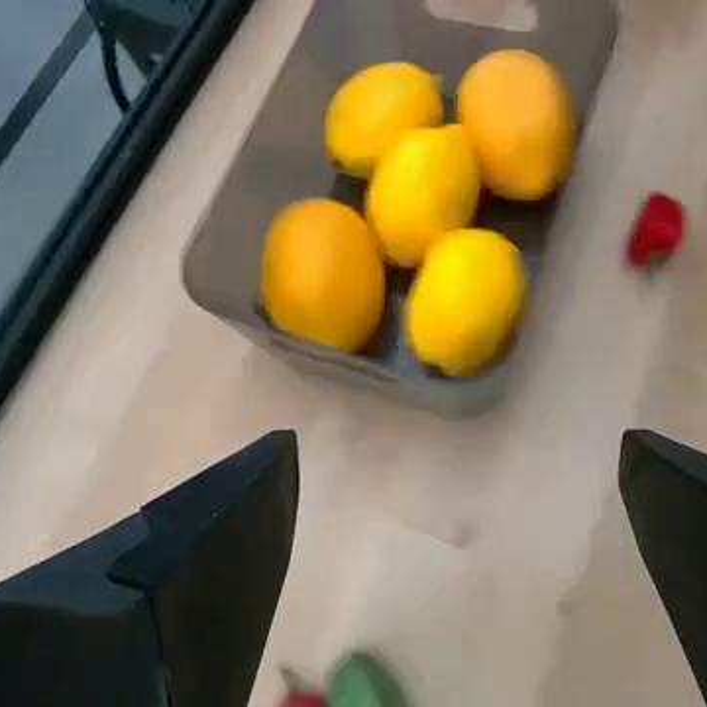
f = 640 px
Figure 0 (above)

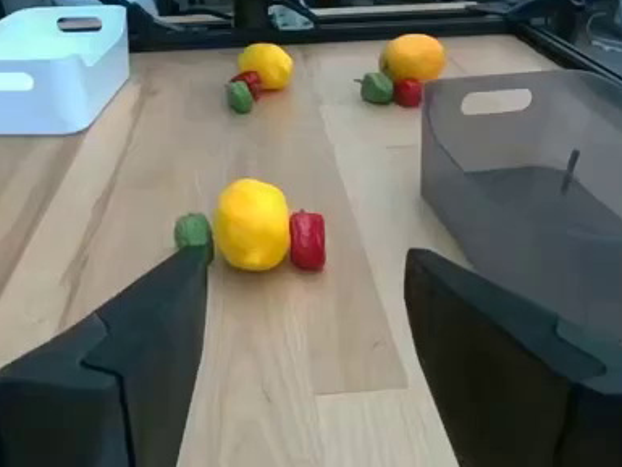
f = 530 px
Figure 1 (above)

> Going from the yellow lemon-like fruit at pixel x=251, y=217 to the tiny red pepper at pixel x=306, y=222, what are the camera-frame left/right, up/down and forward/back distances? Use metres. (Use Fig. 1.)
0.035 m to the right, 0.005 m down and 0.023 m forward.
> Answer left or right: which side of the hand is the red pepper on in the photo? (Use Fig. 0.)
Right.
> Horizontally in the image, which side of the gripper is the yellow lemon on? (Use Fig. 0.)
Right.
